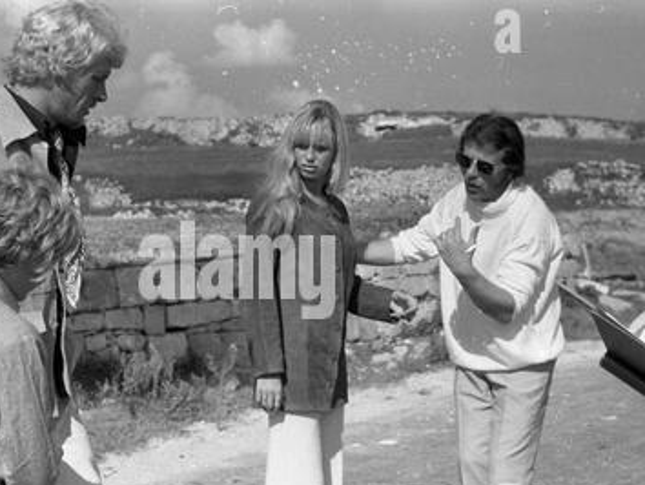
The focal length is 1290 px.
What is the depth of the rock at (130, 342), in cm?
798.0
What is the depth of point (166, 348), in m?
8.148
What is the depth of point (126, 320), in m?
8.016
